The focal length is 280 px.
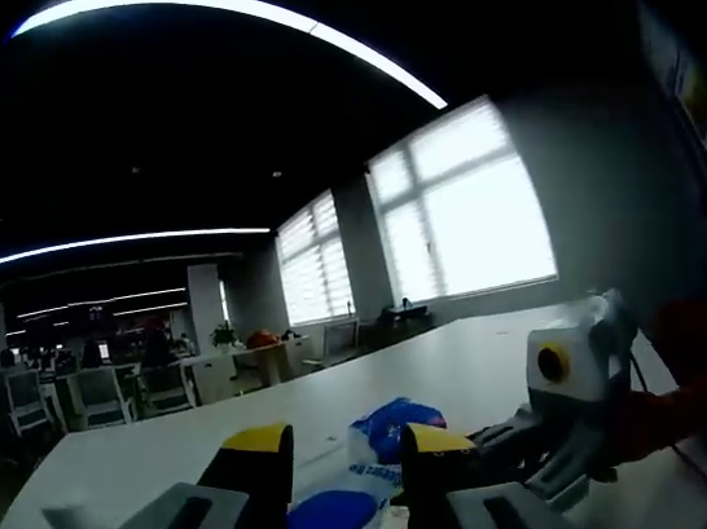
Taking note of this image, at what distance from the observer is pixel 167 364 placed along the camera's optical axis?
2.037m

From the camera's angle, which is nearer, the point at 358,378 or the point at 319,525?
the point at 319,525

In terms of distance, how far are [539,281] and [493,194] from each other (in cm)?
83.6

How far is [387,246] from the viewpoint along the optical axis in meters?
2.986

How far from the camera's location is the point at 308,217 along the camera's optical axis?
4043 mm

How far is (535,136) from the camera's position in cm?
174.2

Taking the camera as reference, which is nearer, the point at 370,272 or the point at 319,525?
the point at 319,525

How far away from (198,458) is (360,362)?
32.36 inches

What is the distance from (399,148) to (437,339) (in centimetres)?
229.7

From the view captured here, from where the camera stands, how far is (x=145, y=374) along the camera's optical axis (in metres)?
1.890

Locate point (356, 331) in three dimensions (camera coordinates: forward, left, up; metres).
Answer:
(2.624, -0.031, -0.654)

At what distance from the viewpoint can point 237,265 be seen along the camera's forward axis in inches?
217.02

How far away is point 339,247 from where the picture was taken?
3.565 meters

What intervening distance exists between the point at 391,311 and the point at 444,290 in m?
0.549

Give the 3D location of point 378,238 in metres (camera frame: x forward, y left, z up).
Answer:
(3.014, -0.275, 0.286)

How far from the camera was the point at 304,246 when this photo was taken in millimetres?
4141

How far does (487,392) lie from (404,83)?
208.9cm

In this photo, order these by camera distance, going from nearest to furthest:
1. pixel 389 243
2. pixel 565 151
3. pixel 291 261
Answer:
1. pixel 565 151
2. pixel 389 243
3. pixel 291 261

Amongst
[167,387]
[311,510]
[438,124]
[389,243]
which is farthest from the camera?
[389,243]

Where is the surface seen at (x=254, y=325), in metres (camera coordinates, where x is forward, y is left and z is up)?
(5.244, 2.023, -1.201)

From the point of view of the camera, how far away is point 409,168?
2.768 meters

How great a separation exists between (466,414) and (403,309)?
201.8cm

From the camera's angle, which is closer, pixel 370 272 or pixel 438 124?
pixel 438 124
